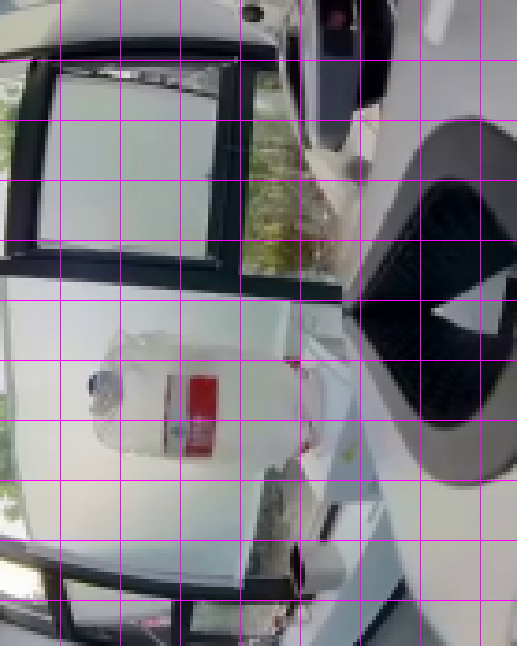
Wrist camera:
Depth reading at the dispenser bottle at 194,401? It's about 562 millimetres away.
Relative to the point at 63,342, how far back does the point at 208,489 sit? Something like 254 millimetres.
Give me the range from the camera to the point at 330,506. I'd say 1396 millimetres.
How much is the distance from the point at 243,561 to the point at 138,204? roughly 1931 millimetres
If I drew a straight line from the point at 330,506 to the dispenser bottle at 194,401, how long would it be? Straight line: 1216 millimetres.
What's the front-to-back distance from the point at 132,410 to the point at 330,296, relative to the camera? The gap is 603 millimetres.
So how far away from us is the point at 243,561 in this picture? Depth: 1505 millimetres.
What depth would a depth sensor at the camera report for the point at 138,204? The depth is 1121 millimetres.
